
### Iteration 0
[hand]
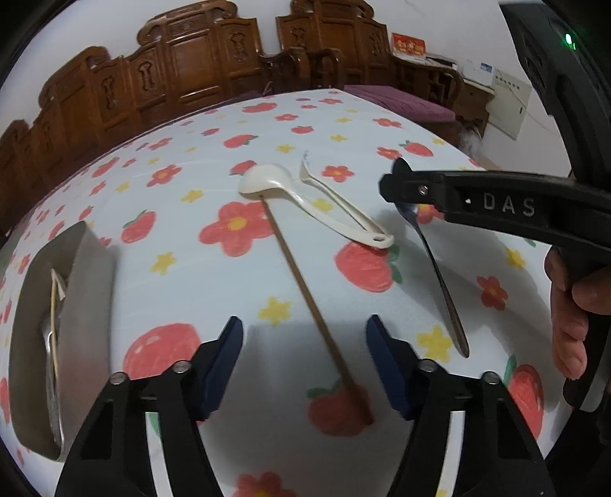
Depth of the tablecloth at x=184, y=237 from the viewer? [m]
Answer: About 0.196 meters
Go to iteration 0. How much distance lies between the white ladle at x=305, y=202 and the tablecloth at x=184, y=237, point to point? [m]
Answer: About 0.118 meters
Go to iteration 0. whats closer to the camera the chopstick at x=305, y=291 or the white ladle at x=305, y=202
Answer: The chopstick

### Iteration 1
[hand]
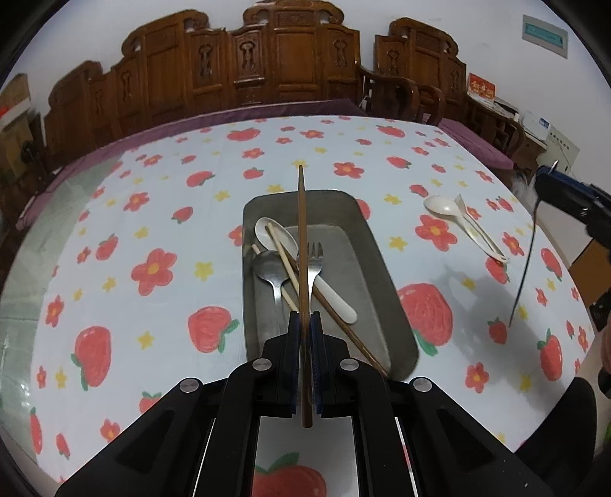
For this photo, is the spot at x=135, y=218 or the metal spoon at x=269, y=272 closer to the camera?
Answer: The metal spoon at x=269, y=272
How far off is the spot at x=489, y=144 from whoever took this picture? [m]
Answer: About 0.893 meters
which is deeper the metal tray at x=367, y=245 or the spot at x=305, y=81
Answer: The spot at x=305, y=81
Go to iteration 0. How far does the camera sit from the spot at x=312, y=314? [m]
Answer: About 0.149 meters
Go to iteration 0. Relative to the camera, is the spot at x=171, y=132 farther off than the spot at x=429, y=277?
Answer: Yes

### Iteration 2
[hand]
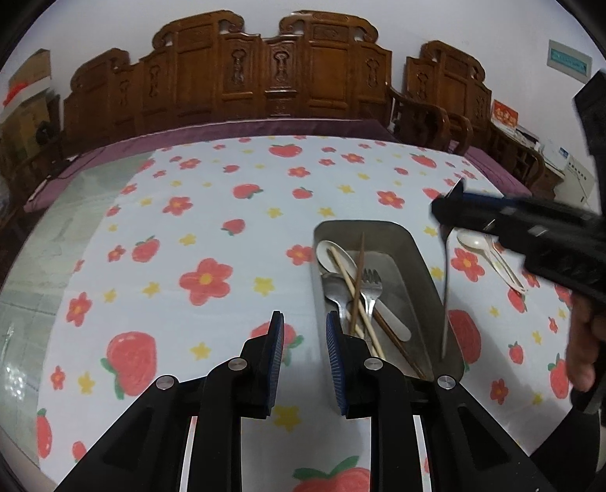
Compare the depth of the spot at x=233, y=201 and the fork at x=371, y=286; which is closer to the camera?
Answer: The fork at x=371, y=286
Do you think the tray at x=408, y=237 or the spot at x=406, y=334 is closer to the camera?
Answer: The spot at x=406, y=334
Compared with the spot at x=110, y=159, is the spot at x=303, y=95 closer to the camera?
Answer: No
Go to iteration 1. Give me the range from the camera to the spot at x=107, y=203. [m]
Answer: About 0.341 meters
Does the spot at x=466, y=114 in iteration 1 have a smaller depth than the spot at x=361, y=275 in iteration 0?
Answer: No
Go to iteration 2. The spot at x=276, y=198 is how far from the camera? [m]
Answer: About 0.402 meters
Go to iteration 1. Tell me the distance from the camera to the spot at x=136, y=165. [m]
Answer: About 0.428 meters
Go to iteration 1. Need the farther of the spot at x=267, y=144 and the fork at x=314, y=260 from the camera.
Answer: The spot at x=267, y=144
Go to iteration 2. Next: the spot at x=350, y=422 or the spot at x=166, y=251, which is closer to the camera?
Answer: The spot at x=350, y=422
